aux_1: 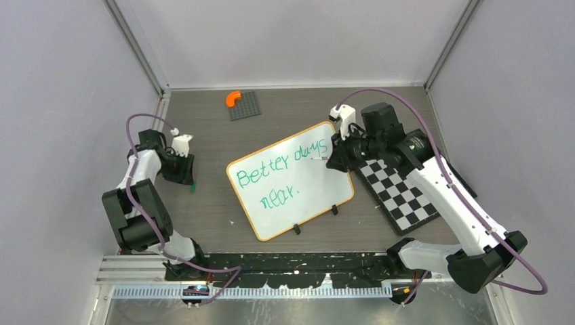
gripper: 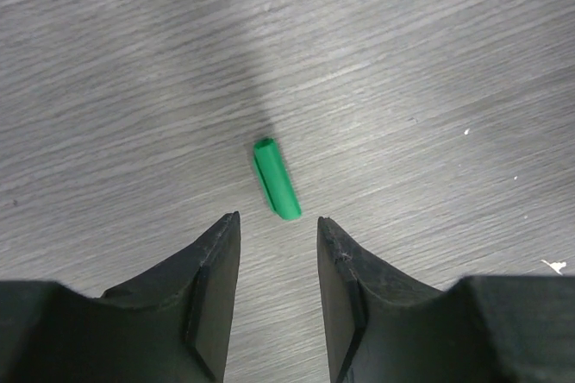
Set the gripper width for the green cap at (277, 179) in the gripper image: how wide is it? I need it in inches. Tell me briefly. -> Somewhere near 0.6 inches.
